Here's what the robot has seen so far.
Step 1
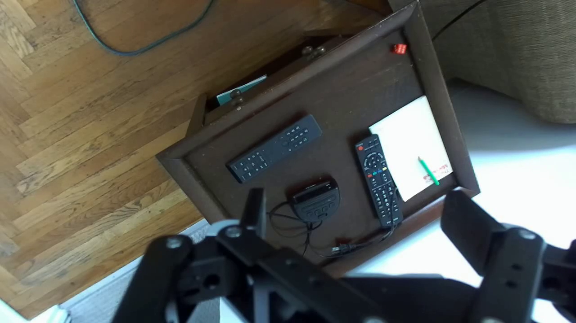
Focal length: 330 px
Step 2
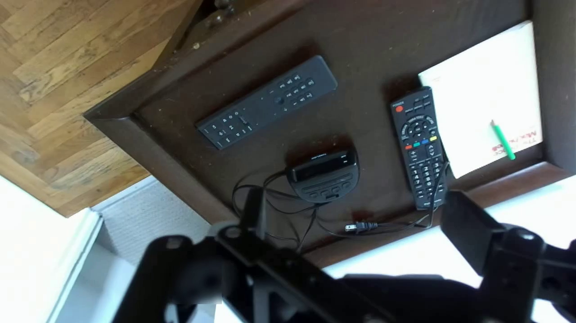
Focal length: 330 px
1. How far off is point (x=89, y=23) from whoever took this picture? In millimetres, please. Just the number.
954
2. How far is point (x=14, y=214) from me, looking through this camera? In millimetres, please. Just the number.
1285
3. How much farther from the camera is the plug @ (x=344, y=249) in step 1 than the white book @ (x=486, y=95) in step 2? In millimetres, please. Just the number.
299
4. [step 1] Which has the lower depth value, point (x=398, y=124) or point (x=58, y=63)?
point (x=398, y=124)
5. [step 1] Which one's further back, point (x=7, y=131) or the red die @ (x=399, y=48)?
point (x=7, y=131)
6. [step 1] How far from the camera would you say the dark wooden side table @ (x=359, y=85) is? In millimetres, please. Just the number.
599
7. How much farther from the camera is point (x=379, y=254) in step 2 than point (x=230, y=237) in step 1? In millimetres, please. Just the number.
459
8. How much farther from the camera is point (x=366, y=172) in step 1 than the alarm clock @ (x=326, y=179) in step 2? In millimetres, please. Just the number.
207
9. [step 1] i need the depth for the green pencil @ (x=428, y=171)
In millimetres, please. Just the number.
681
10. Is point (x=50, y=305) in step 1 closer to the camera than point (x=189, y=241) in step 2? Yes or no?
no
